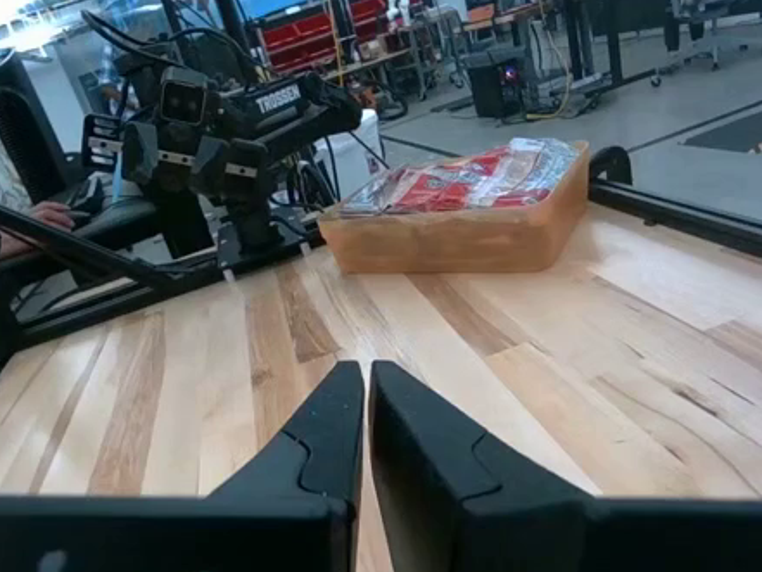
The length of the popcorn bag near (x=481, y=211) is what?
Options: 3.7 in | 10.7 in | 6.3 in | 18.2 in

10.7 in

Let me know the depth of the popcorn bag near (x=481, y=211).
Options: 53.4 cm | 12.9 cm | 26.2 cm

53.4 cm

